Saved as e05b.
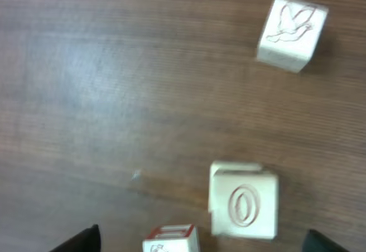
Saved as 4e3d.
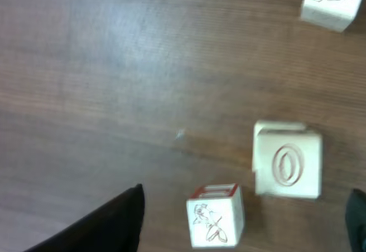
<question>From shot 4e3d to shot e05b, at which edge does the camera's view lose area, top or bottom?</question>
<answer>Bottom.</answer>
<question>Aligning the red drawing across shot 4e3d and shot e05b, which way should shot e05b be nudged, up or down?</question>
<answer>Up.</answer>
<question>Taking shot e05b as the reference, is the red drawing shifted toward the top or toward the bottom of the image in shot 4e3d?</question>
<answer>Toward the top.</answer>
